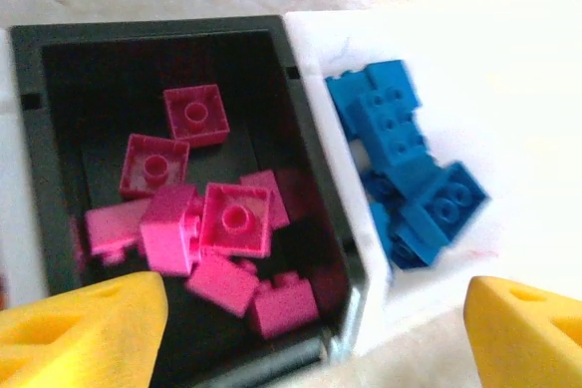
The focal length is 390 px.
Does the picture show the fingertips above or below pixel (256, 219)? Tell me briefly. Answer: The fingertips appear below pixel (256, 219) in the picture.
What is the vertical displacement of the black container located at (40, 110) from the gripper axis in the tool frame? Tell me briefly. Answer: 2.1 cm up.
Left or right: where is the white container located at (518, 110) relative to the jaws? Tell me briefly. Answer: Right, I think.
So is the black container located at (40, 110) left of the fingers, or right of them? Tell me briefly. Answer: Left, judging by the image.
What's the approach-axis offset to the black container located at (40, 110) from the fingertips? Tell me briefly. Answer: Still 7.2 cm.
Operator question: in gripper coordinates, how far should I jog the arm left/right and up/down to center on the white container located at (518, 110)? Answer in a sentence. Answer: You'd move 19.2 cm right and 5.4 cm down.
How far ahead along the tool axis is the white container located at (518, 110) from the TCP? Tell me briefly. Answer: About 28.1 cm.
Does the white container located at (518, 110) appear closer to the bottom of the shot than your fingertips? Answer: No.
